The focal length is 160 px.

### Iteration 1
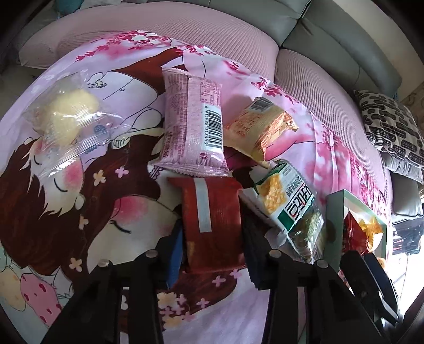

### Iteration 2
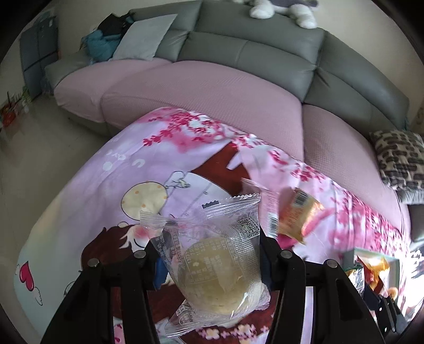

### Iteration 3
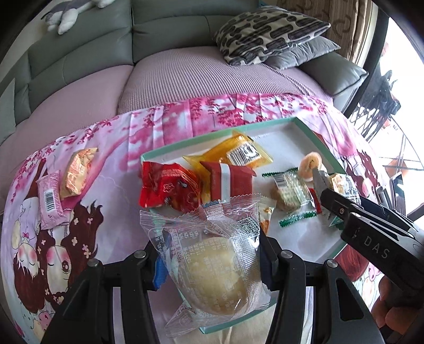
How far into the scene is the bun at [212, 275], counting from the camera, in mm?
Approximately 76 mm.

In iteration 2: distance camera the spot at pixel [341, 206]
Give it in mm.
The camera is 274 mm from the spot at pixel [341, 206].

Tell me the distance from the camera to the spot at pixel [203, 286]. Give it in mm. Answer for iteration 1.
Its depth is about 113 mm.

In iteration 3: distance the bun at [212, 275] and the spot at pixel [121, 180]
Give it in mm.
About 205 mm, straight-line.

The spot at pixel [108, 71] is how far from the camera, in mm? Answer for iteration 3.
About 522 mm from the camera.

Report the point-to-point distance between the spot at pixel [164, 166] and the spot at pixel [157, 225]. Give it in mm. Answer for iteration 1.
I get 47 mm.

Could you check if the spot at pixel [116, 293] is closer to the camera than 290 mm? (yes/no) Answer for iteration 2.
yes

